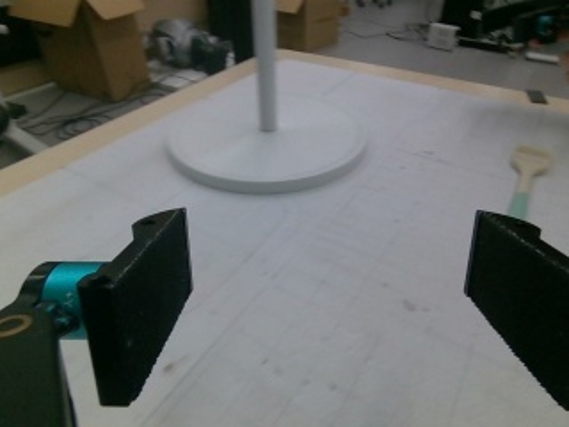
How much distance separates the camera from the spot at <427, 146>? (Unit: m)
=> The spot at <427, 146> sits about 0.399 meters away.
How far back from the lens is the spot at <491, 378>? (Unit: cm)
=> It's 20.3 centimeters away.
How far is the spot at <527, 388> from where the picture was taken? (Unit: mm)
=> Maybe 198 millimeters.
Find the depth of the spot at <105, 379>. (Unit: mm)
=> The camera is 70 millimeters from the spot at <105, 379>.
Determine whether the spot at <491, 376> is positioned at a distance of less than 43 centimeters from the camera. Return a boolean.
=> True
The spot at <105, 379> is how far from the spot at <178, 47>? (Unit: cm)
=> Close to 263.5 centimeters.
